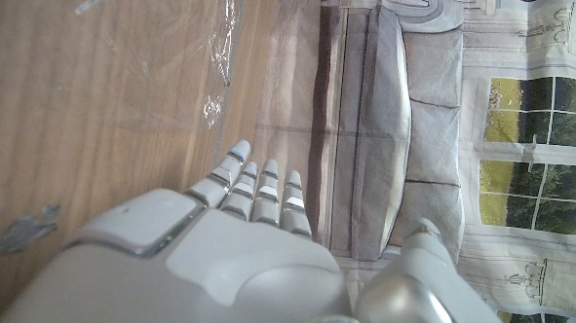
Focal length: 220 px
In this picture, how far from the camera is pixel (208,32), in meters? about 0.222 m
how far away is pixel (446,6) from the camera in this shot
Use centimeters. about 58.2 cm
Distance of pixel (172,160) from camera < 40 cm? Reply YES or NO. YES
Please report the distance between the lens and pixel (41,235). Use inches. about 3.6 in
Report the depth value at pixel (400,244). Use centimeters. about 54.3 cm
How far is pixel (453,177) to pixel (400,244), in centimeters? about 20.0 cm
